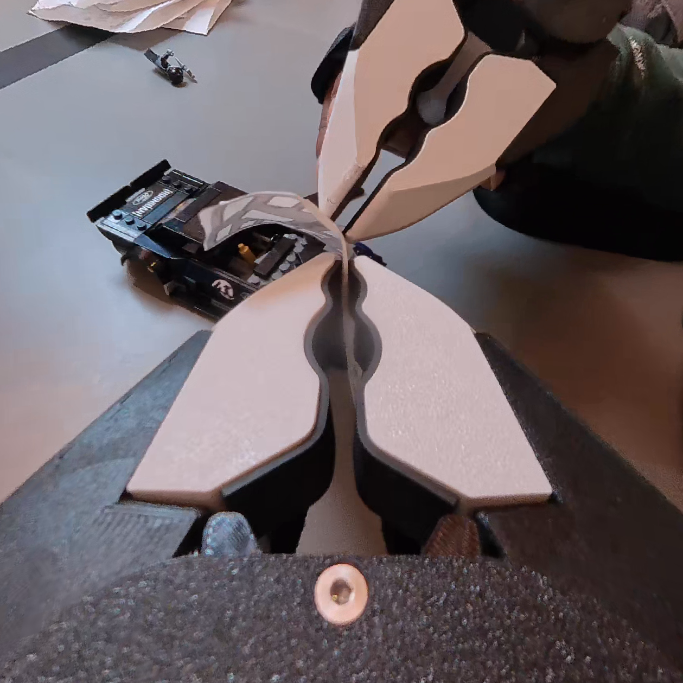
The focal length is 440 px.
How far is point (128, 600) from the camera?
5.2cm

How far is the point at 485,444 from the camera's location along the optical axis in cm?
7.3

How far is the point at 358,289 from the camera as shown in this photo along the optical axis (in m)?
0.113

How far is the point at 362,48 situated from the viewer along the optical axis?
13.2cm

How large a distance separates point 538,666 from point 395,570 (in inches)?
0.64

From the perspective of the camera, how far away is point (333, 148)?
13.6cm

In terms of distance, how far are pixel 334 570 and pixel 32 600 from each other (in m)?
0.035

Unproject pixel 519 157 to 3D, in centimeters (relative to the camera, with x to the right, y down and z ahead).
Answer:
(6.0, -6.4, 14.1)

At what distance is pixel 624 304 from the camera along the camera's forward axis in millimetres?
292

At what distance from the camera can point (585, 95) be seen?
146mm

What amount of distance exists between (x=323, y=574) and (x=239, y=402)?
3.4 centimetres

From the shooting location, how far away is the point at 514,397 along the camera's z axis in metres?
0.081

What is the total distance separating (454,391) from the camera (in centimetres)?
8.2

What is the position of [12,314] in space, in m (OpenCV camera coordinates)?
(-0.169, -0.016, 0.227)

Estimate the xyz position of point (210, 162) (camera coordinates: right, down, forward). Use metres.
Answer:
(-0.100, -0.138, 0.319)

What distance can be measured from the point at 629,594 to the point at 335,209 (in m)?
0.116
